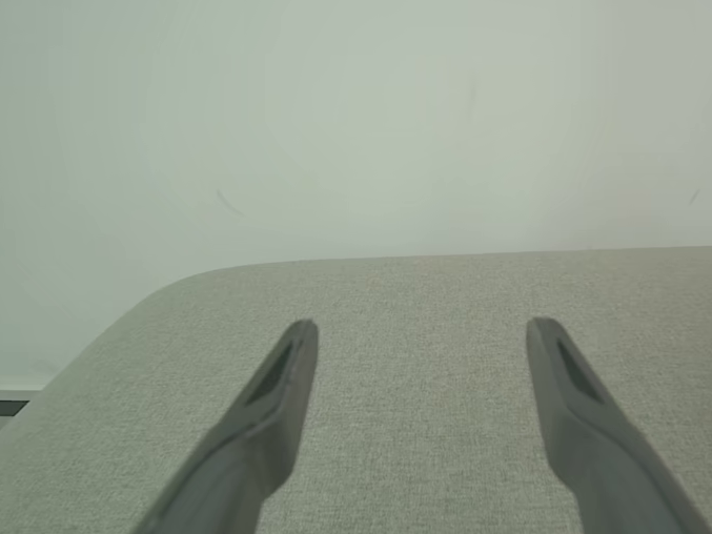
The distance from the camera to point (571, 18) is 55 centimetres.
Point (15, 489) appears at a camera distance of 30 centimetres.
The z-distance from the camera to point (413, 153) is 64 centimetres.
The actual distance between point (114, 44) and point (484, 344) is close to 58 centimetres.
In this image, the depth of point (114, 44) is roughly 66 centimetres.
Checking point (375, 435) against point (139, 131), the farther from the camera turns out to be point (139, 131).
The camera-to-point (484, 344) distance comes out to 33 centimetres.
